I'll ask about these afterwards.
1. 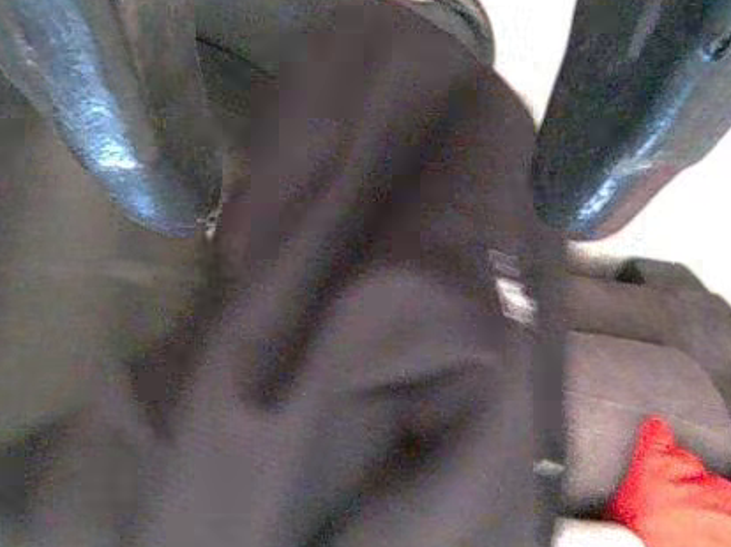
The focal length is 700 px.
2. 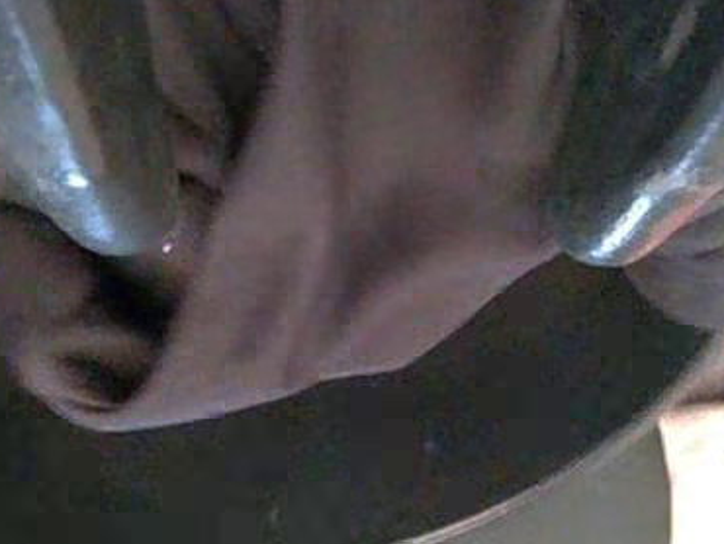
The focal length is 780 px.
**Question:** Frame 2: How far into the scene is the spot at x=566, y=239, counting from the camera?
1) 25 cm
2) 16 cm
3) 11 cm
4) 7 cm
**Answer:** 3

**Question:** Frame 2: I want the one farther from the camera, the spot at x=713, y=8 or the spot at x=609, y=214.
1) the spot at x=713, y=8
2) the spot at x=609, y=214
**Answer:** 2

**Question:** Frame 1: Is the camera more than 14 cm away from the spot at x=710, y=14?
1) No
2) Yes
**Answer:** 1

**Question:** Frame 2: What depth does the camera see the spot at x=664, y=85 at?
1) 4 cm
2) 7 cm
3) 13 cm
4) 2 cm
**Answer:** 2

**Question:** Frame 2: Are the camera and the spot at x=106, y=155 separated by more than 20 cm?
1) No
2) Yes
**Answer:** 1

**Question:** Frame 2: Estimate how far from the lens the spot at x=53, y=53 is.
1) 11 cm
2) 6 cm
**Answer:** 2

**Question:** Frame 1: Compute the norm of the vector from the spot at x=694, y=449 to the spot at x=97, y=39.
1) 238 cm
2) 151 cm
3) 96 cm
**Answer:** 3

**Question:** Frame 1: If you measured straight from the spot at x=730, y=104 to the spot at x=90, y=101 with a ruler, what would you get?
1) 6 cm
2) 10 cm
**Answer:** 1

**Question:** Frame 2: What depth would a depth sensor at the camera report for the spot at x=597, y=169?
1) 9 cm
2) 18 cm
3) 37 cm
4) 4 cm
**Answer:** 1

